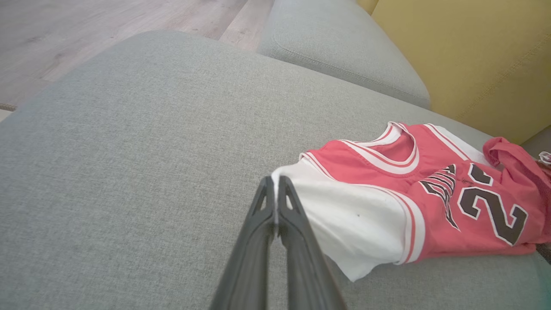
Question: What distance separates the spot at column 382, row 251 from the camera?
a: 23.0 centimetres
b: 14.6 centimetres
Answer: b

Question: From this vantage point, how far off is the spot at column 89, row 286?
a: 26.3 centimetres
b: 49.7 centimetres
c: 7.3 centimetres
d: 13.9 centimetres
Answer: d

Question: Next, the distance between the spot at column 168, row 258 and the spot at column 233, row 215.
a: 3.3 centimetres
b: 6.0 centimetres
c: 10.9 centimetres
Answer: b

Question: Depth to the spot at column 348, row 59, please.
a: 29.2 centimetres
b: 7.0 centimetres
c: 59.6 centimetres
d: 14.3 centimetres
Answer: c

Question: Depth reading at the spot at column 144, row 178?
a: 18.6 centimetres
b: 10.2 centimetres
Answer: a

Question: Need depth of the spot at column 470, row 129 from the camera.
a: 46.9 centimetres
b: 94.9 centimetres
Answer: a

